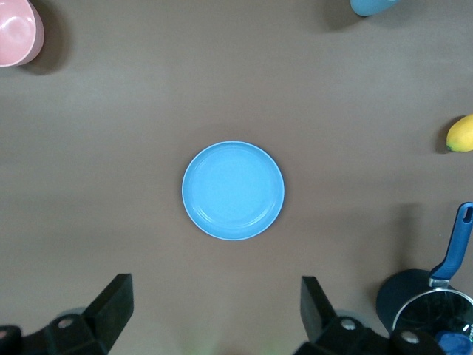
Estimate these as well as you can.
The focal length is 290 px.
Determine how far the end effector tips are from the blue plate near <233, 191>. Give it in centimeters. 41.1 cm.
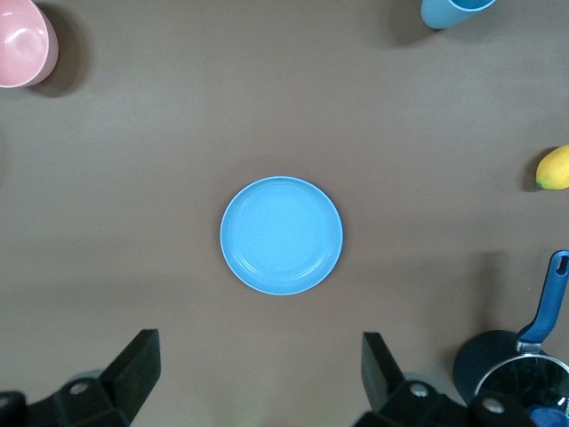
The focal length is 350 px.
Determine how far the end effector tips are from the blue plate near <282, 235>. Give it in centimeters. 41.3 cm.
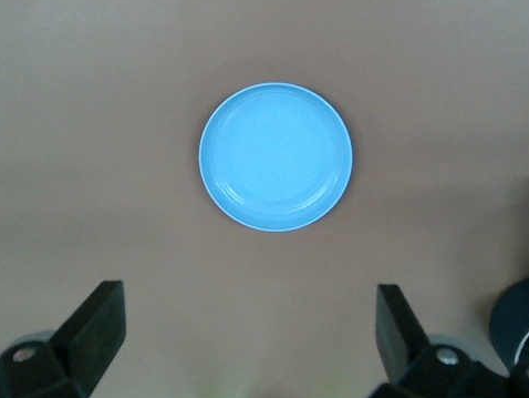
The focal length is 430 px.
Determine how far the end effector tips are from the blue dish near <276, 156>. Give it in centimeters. 41.1 cm.
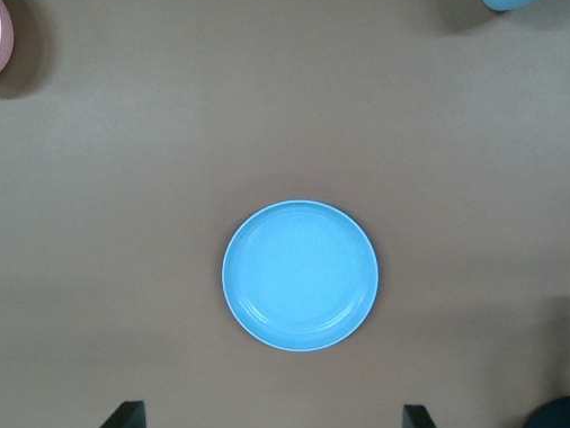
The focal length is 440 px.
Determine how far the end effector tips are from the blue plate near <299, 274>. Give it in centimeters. 41.1 cm.
